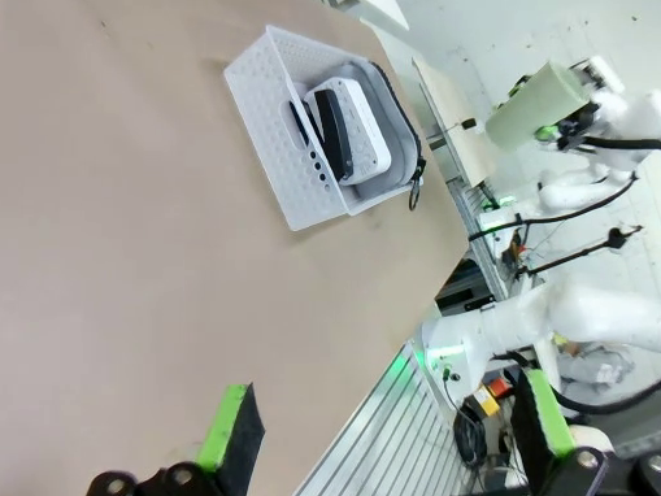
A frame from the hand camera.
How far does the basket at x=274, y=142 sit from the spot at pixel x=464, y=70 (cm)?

336.4 centimeters

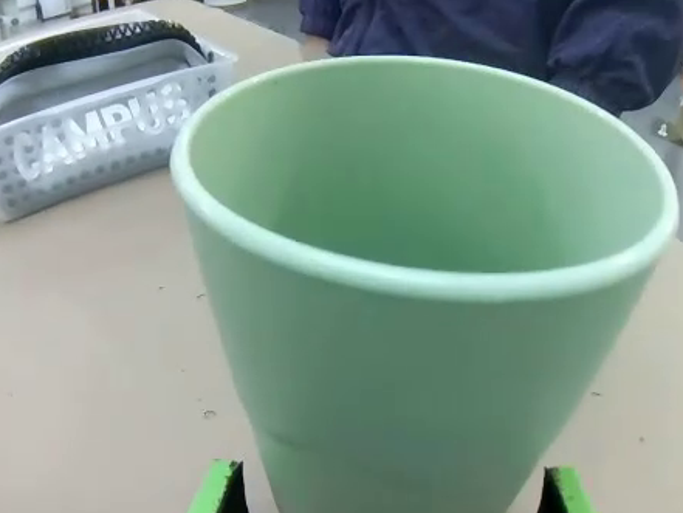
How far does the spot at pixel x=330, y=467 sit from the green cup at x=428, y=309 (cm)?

4.5 centimeters

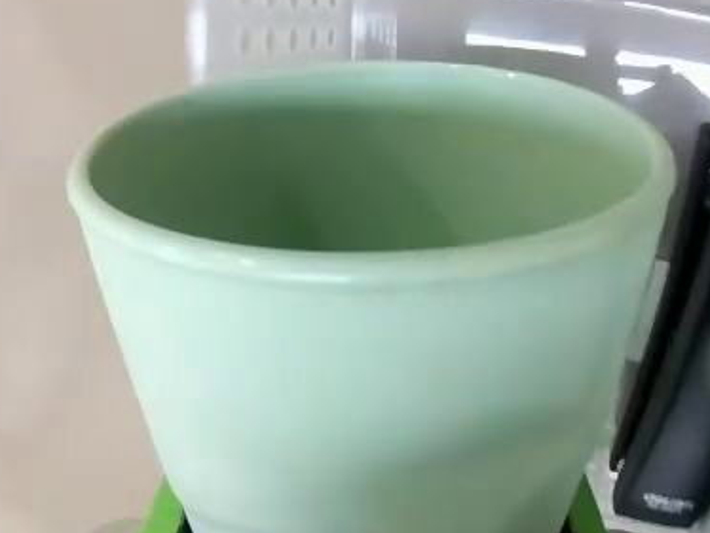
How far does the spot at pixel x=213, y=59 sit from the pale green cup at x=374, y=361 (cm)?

11.4 centimeters

